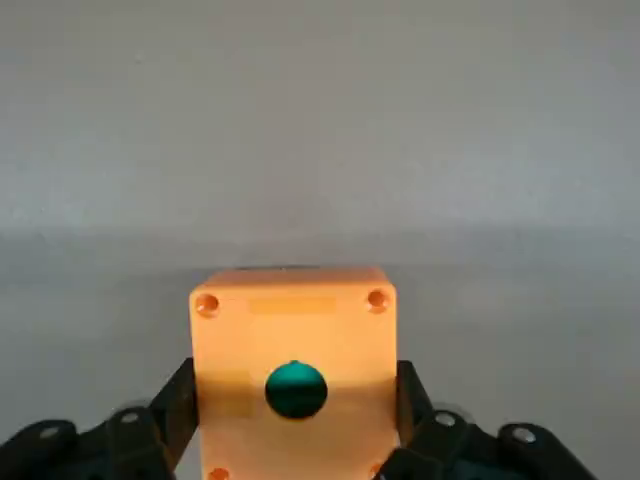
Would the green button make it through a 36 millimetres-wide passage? Yes.
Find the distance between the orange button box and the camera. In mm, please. Roughly 134 millimetres.
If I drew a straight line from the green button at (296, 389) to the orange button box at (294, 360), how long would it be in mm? Roughly 11 millimetres.
